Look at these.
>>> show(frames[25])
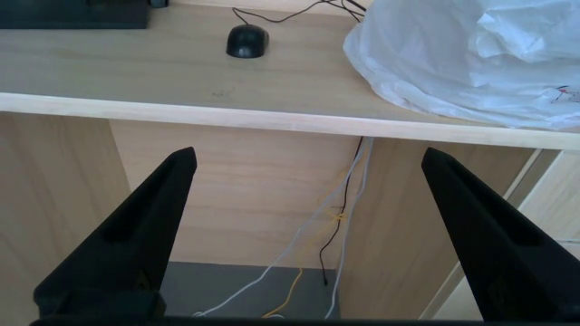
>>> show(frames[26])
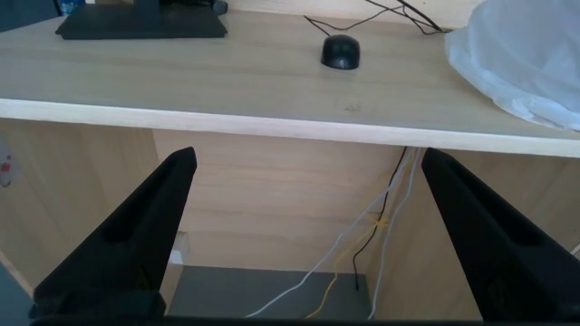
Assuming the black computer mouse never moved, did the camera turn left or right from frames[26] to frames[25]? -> right
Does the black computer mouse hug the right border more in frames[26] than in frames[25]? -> yes
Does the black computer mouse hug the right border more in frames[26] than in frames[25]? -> yes
